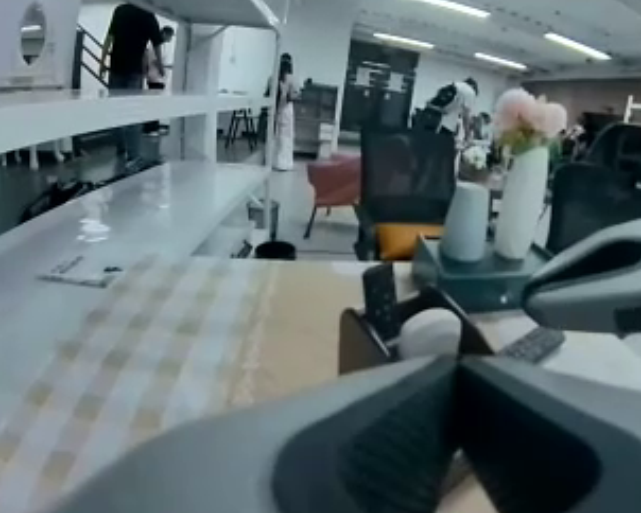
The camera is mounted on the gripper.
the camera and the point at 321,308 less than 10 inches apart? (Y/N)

N

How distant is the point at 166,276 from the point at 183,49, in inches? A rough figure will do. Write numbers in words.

seventy-two inches

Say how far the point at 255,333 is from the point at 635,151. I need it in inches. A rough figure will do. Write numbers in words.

thirty-eight inches

